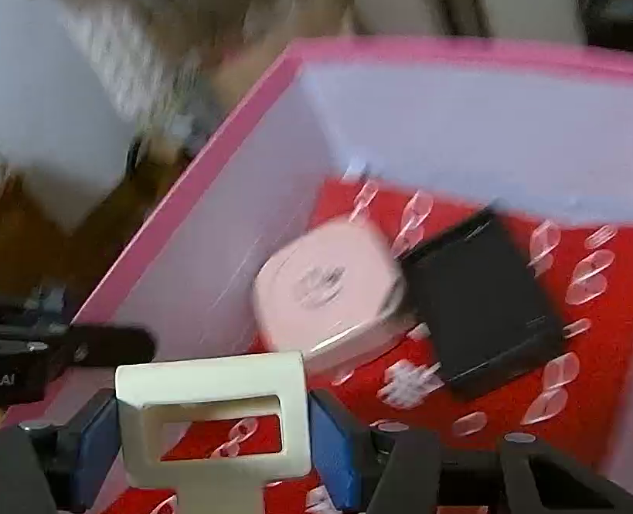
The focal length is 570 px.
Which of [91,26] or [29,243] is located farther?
[29,243]

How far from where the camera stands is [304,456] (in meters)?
0.13

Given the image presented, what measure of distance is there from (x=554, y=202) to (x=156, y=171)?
1.52 meters

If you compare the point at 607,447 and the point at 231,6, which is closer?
the point at 607,447

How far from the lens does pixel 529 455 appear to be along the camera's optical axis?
0.09 metres

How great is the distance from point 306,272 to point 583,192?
0.496 feet

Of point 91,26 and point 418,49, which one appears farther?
point 91,26

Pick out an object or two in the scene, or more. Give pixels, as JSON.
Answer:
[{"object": "cream rectangular clip", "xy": [209, 434]}]

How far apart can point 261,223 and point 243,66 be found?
2.640ft

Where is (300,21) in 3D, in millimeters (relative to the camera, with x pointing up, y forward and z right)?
(456, 1057, -18)

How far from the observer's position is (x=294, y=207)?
0.33 m

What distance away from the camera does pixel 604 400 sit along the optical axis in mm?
210

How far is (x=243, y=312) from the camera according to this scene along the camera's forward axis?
0.31 meters

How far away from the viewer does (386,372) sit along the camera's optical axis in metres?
0.28

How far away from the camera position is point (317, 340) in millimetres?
269

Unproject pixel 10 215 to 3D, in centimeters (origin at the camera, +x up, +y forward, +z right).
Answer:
(8.6, 101.6, -59.4)

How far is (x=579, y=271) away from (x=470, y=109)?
0.312ft

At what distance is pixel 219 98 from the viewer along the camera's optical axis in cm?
110.3
